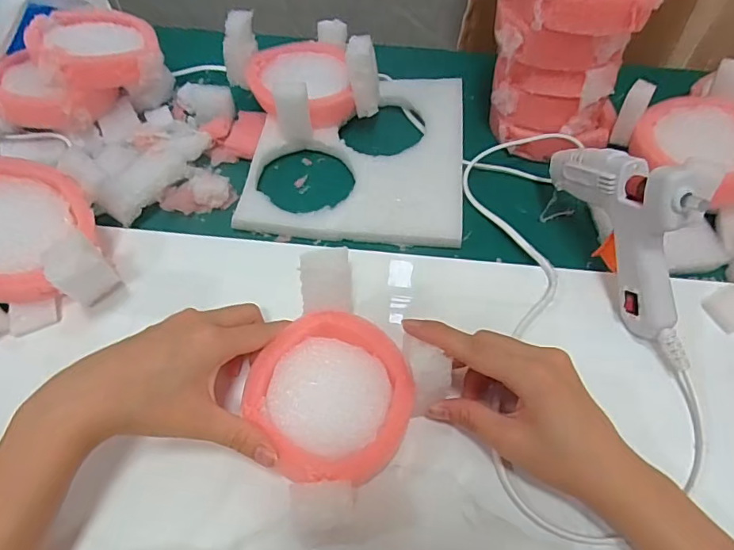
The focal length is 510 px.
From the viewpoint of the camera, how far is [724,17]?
508mm

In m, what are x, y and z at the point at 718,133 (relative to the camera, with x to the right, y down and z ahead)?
(0.272, -0.109, 0.397)

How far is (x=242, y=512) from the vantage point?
289 millimetres

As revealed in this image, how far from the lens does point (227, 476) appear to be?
0.300 m

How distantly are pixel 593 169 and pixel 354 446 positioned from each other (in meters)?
0.232

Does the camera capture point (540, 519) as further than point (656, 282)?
No

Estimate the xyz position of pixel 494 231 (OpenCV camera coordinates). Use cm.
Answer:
(10.0, -3.5, 40.5)

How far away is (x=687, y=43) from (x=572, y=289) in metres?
0.360

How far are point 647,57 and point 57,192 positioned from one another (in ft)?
1.930

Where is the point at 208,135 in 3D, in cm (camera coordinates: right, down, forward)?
(-13.6, -11.9, 44.1)

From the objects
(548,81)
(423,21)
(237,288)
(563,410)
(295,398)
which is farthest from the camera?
(423,21)

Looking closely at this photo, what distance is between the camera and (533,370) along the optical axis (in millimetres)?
268

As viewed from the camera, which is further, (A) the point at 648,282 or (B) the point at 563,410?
(A) the point at 648,282

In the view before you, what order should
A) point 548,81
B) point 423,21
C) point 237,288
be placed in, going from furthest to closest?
point 423,21 > point 548,81 > point 237,288

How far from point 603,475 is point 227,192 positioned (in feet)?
1.081

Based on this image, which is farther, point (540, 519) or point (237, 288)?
point (237, 288)

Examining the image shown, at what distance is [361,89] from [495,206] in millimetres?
150

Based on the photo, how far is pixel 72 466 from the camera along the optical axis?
0.242m

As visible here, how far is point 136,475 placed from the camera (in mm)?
297

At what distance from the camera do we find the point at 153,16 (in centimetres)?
69.5

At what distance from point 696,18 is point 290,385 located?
54.1cm

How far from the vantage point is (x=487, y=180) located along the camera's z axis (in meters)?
0.431

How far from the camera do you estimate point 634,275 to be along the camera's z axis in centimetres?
32.6
